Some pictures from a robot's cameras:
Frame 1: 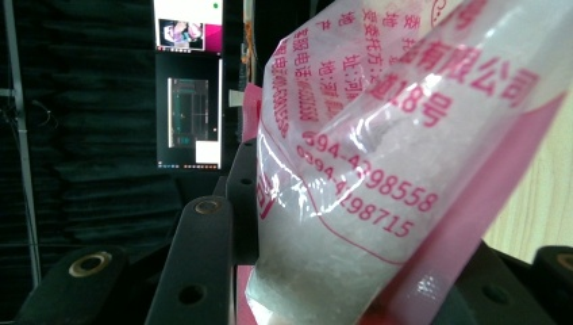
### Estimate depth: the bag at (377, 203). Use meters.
~0.06 metres

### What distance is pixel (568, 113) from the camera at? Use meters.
~0.20 metres

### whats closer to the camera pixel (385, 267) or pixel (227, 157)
pixel (385, 267)

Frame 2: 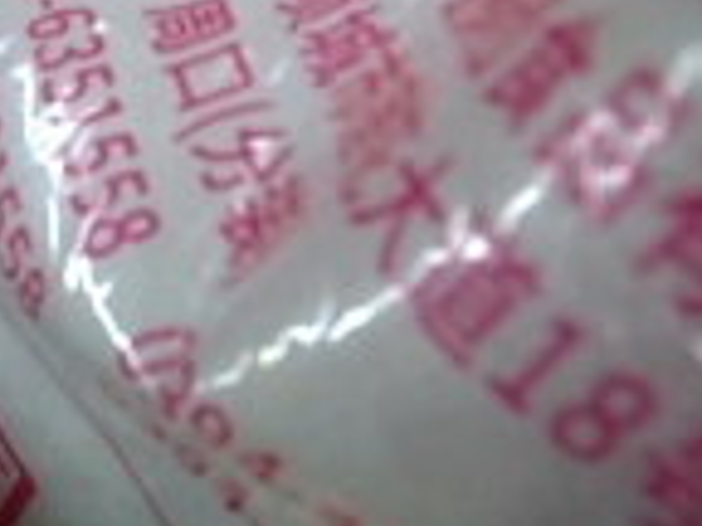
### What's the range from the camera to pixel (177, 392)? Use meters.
~0.06 metres

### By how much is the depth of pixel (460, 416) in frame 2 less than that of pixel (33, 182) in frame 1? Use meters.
1.75 metres

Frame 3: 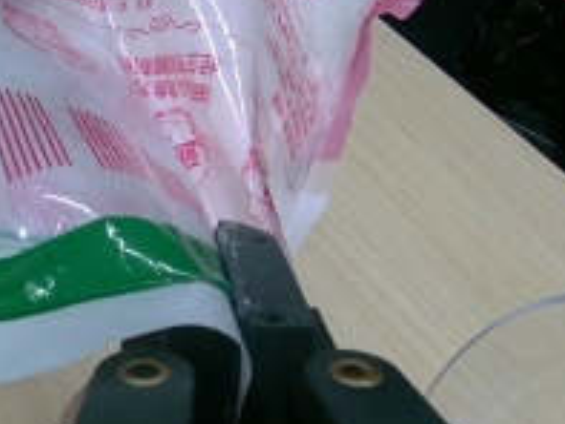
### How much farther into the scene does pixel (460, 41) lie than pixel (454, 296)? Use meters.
~1.30 metres

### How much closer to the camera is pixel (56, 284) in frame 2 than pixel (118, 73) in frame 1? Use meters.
1.68 metres

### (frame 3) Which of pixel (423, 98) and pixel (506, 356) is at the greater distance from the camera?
pixel (423, 98)

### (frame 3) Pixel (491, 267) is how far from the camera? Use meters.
~0.42 metres

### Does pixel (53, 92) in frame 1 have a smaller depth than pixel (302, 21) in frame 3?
no

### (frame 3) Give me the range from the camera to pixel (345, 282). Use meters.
~0.36 metres

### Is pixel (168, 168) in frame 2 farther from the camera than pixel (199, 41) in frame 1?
no

